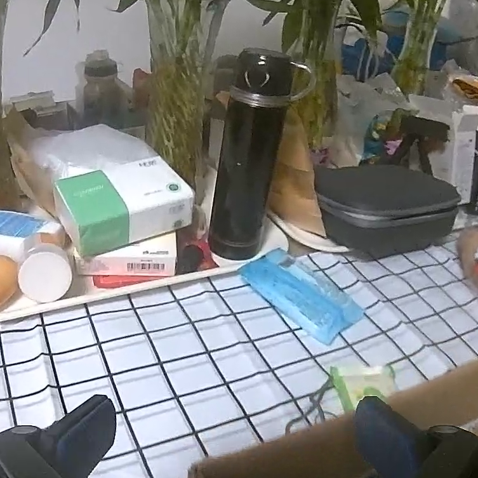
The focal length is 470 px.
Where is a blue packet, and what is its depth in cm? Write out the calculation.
Pixel: (301, 294)
Endpoints: (259, 258), (344, 329)
Size in pixels = √((344 − 259)² + (329 − 258)²) = 111 px
Actual size ≈ 12.4 cm
Distance = focal length × actual size ÷ size in pixels = 470 × 12.4 ÷ 111 = 52.5 cm
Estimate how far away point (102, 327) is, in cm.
43.8
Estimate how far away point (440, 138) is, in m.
0.68
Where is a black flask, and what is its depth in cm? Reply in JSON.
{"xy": [263, 82], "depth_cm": 43.2}
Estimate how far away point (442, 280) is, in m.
0.58
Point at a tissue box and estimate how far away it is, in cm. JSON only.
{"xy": [129, 203], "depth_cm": 46.2}
